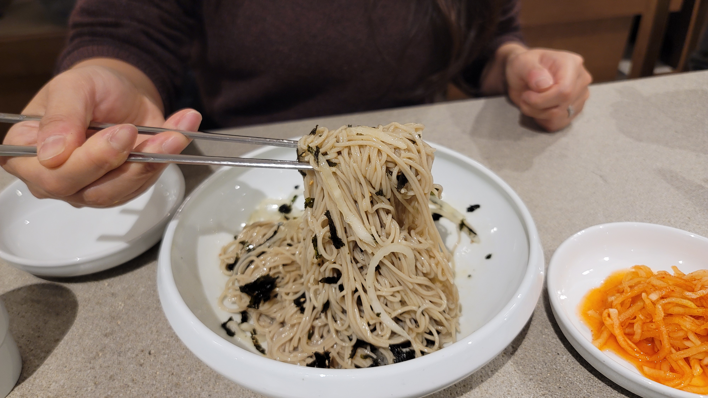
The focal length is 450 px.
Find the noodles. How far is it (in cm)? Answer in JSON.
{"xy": [349, 259], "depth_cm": 25.4}
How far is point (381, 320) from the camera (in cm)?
24.5
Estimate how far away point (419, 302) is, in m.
0.255
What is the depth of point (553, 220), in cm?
32.3
